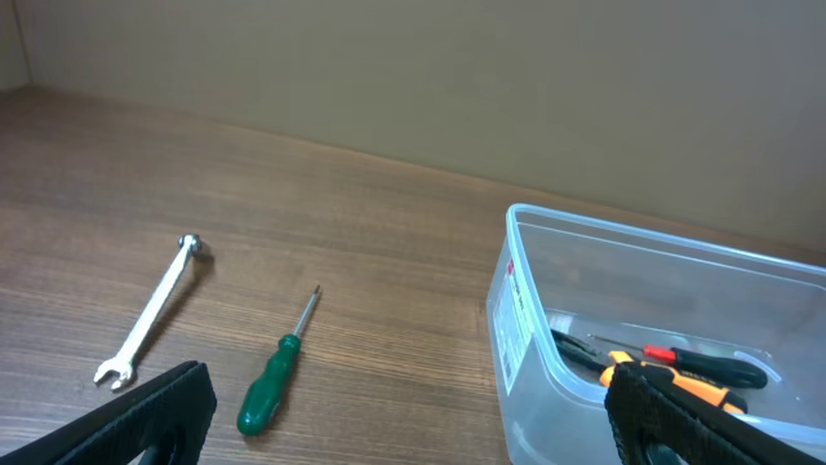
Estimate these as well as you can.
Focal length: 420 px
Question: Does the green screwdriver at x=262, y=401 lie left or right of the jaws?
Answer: Left.

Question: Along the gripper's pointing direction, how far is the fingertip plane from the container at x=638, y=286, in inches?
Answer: 9.6in.

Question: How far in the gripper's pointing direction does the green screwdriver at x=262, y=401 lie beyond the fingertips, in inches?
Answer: 4.2in.

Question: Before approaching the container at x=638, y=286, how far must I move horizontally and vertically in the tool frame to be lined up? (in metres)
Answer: 0.201m right, 0.134m down.

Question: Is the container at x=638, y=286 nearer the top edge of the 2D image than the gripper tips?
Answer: Yes.

